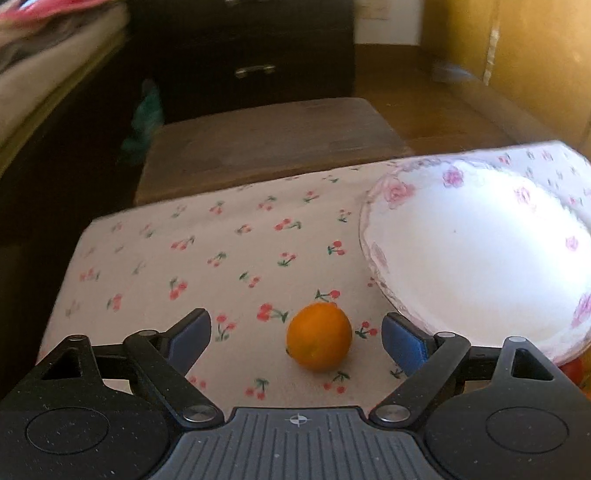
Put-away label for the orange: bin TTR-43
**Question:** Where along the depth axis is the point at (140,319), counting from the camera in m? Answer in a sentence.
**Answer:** The camera sees the point at (140,319) at a depth of 0.187 metres.

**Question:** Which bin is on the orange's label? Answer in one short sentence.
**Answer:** The orange's label says bin TTR-43.

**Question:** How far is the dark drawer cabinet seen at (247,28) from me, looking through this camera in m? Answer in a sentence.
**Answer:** The depth of the dark drawer cabinet seen at (247,28) is 0.672 metres.

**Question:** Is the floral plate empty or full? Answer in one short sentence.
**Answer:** The floral plate is empty.

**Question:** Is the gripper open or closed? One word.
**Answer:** Open

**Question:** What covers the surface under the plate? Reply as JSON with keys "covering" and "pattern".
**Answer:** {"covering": "tablecloth", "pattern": "cherries"}

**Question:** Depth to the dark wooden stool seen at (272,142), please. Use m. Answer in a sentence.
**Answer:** Relative to the camera, the dark wooden stool seen at (272,142) sits at a depth of 0.325 metres.

